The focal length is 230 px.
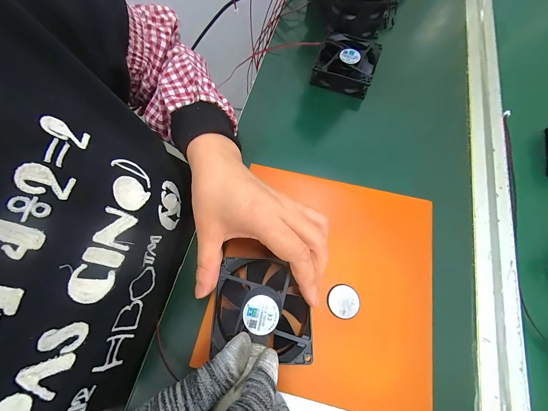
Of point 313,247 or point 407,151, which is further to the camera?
point 407,151

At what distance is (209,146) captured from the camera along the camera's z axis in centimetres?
21.3

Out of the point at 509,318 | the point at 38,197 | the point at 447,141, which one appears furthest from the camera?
the point at 447,141

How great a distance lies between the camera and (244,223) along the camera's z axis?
0.590 feet

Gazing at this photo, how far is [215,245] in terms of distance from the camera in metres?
0.193

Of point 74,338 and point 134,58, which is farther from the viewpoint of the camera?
point 134,58

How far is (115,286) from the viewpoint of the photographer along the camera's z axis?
0.164m

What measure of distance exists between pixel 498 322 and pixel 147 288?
0.331 meters

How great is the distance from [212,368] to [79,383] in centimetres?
8.6

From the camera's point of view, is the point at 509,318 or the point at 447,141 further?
the point at 447,141

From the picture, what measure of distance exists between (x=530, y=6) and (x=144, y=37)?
682mm

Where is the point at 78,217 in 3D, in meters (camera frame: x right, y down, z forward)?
(-0.126, 0.008, 0.151)

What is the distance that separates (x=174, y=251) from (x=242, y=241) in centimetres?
6.6

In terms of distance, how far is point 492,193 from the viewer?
27.7 centimetres

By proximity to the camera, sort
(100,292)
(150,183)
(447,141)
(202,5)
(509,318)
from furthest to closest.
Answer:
1. (202,5)
2. (447,141)
3. (509,318)
4. (150,183)
5. (100,292)

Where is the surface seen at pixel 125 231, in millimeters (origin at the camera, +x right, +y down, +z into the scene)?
(-110, 19, 172)

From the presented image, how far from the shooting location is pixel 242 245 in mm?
229

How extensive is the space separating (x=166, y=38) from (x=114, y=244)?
0.230 metres

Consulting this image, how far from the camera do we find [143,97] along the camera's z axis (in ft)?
0.878

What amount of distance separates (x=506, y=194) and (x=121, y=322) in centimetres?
40.9

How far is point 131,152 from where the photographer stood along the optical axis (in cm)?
18.9

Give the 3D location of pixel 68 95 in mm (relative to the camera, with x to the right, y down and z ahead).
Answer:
(-143, -77, 162)

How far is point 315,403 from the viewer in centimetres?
19.2
